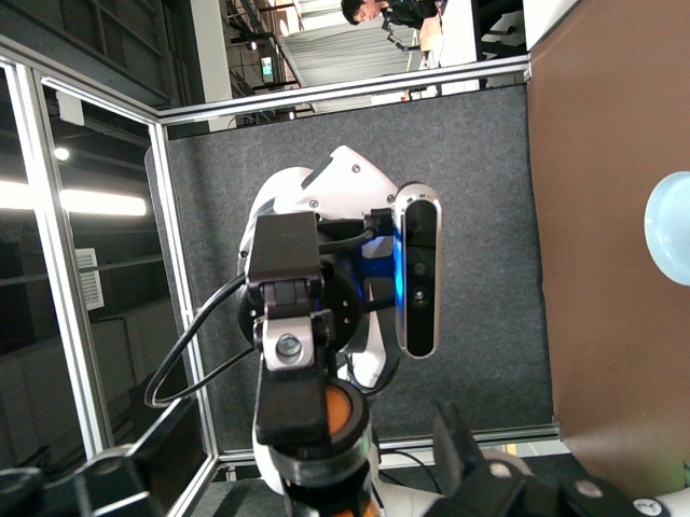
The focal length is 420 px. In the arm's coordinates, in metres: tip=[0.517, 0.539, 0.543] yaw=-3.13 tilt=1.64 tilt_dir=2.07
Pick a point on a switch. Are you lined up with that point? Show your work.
Switch: at (340, 407)
Spot straight below the gripper: (322, 412)
Gap right in the picture ≈ 0.016 m
Gap up in the picture ≈ -0.012 m
Picture right, in the arm's axes = (cos(yaw), sin(yaw)) = (cos(-3.13), sin(-3.13)) = (-1.000, -0.012)
Picture up, in the arm's axes = (-sin(yaw), cos(yaw)) = (0.012, -1.000)
Move = gap right · picture right + gap up · picture up = 0.016 · (-1.000, -0.012) + (-0.012) · (0.012, -1.000) = (-0.016, 0.012) m
Goal = tip + move = (0.517, 0.539) + (-0.016, 0.012) = (0.501, 0.551) m
Length of the move = √((-0.016)² + 0.012²) = 0.02000 m
Lined up (within 0.02 m)? 0.02000 ≥ 0.02, so no
